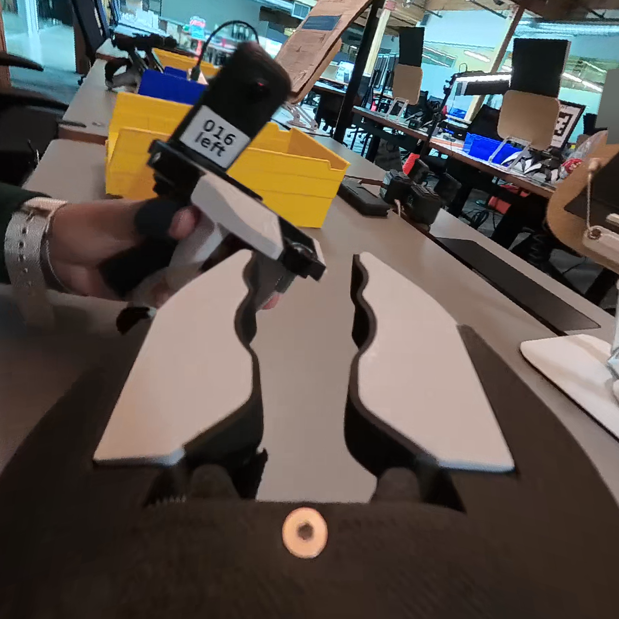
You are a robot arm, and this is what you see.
lens-to-spot at [477, 439] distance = 70 mm.
lens-to-spot at [317, 45] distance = 1093 mm.
lens-to-spot at [424, 150] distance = 2233 mm.
lens-to-spot at [548, 510] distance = 61 mm.
lens-to-spot at [444, 473] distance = 66 mm.
lens-to-spot at [126, 184] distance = 397 mm.
the spot at [197, 182] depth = 169 mm.
